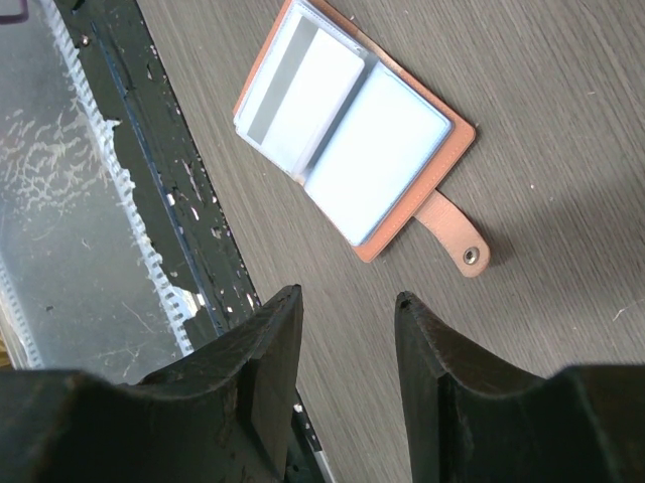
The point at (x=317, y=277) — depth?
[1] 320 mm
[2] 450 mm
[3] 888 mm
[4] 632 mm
[1]

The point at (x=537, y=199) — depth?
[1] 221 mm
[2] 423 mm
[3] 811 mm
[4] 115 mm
[1]

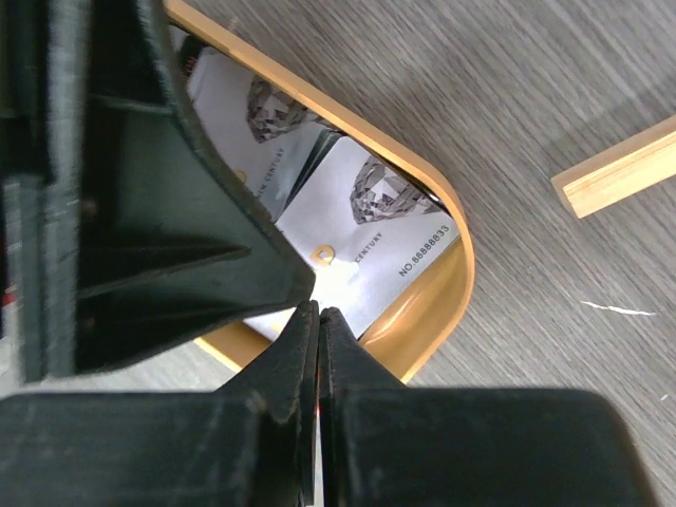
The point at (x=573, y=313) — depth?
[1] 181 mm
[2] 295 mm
[1]

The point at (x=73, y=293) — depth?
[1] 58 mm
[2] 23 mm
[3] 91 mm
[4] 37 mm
[3]

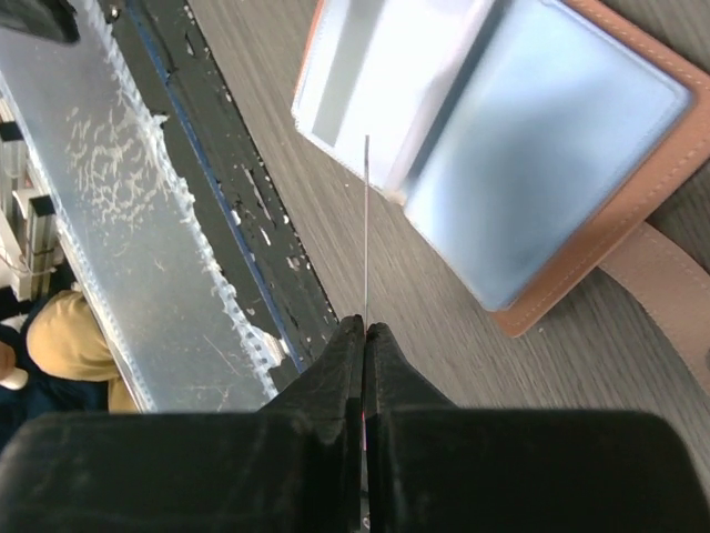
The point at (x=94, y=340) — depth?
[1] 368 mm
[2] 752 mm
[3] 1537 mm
[2]

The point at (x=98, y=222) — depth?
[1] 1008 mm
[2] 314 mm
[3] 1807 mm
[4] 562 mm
[4]

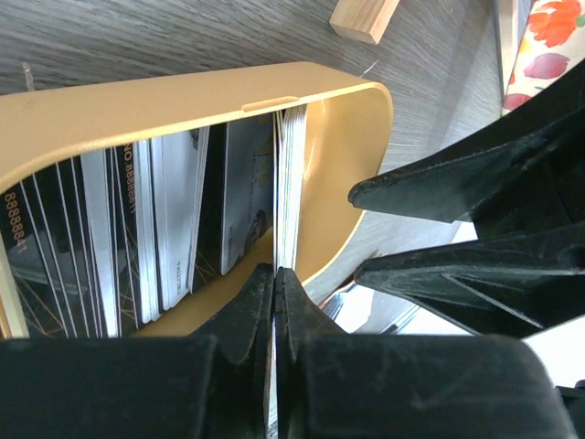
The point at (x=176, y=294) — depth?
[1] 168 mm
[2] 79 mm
[1]

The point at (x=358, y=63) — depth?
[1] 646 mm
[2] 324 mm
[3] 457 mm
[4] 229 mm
[4]

